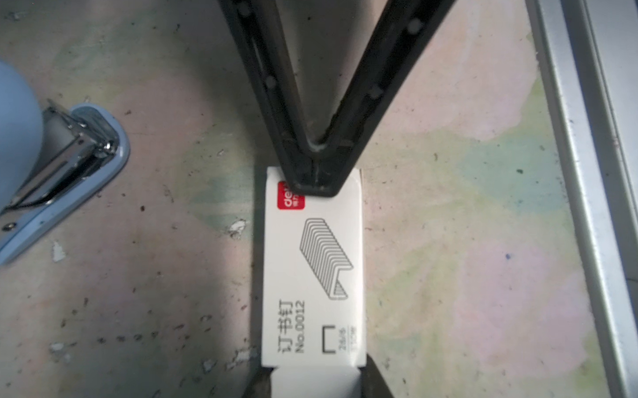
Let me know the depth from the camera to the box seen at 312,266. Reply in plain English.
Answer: The z-distance from the camera to the box seen at 312,266 is 89 mm.
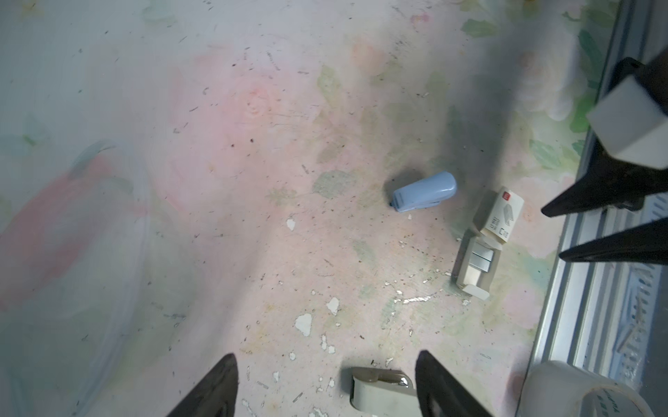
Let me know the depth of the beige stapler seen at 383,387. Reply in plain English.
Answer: The z-distance from the camera to the beige stapler seen at 383,387 is 225 mm.
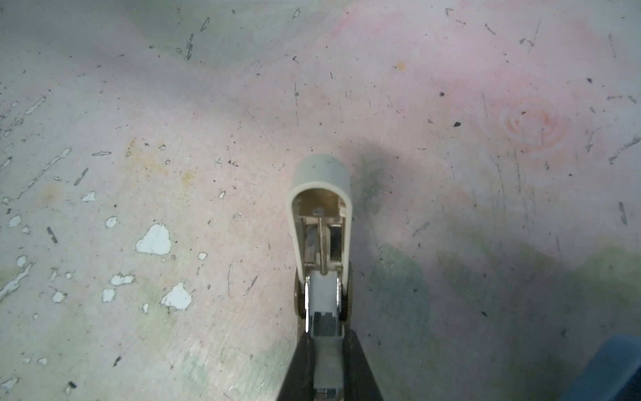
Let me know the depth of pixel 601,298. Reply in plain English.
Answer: The z-distance from the camera to pixel 601,298 is 122 mm.
